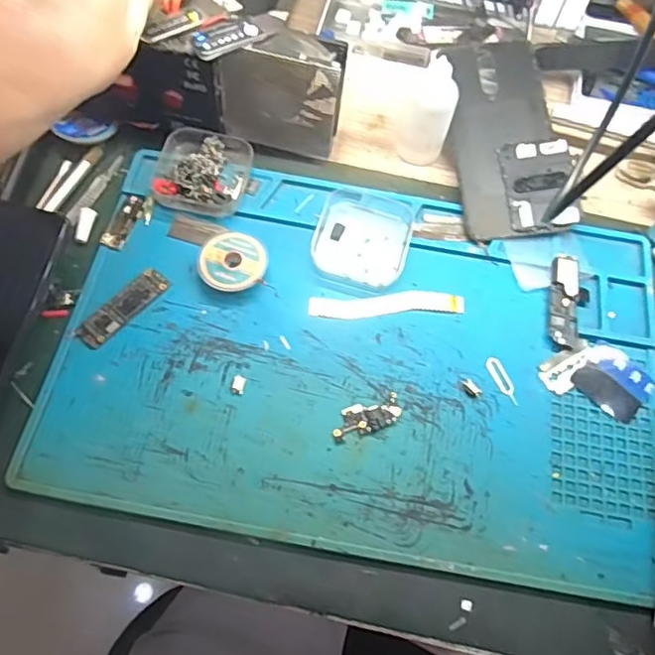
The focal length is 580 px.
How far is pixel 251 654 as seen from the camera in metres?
0.501

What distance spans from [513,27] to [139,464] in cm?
46.4

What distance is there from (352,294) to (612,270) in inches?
7.25

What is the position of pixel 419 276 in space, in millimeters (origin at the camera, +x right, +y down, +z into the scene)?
(63, -35, 400)

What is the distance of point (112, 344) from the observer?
0.367 meters

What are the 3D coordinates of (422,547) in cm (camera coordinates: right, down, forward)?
(5.3, 12.2, 32.5)

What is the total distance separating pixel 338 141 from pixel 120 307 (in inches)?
8.17

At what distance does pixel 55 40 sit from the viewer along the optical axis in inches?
10.05

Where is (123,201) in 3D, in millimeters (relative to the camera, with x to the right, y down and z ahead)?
(-143, -88, 411)

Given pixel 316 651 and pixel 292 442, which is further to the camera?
pixel 316 651

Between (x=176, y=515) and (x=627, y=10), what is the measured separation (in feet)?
1.758

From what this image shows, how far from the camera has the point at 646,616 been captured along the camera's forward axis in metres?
0.313

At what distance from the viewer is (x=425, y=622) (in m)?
0.312

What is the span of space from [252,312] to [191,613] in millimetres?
299

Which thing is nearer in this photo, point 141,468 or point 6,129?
point 6,129

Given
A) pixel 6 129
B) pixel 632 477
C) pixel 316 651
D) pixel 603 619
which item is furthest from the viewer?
pixel 316 651

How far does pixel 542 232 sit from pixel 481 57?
151 mm

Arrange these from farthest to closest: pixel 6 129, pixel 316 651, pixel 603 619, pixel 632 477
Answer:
pixel 316 651, pixel 632 477, pixel 603 619, pixel 6 129

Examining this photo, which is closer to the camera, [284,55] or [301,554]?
[301,554]

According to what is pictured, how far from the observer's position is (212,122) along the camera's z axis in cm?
41.6

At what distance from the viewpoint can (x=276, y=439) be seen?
349 mm

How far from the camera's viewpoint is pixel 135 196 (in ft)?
1.355

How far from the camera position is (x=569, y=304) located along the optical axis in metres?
0.391
